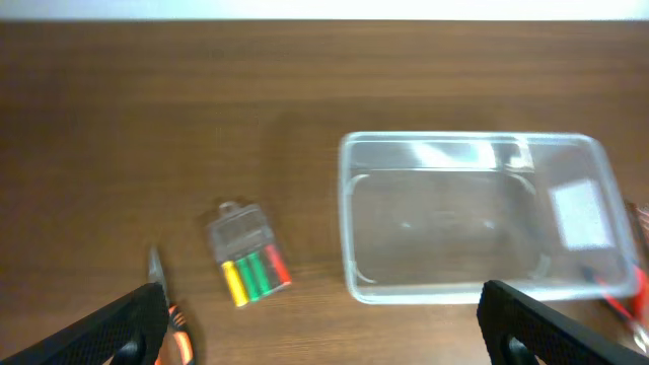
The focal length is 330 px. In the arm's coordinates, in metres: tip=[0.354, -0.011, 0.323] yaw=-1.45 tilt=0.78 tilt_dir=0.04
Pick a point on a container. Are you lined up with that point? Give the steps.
Container: at (477, 207)
Spot straight below the gripper: (303, 294)
Error right in the image ≈ 0.243 m
Error up in the image ≈ 0.118 m
Image right, in the arm's axes = (cos(yaw), sin(yaw)) = (cos(-1.45), sin(-1.45)) = (0.121, -0.993)
Image up, in the arm's axes = (-sin(yaw), cos(yaw)) = (0.993, 0.121)
Move = error right × image right + error up × image up = 0.243 × (0.121, -0.993) + 0.118 × (0.993, 0.121) = (0.147, -0.227) m
Target = tip + move = (0.354, -0.011) + (0.147, -0.227) = (0.501, -0.238) m
Length of the move = √(0.147² + (-0.227)²) = 0.270 m
Lined up (within 0.02 m)? 0.270 ≥ 0.02, so no
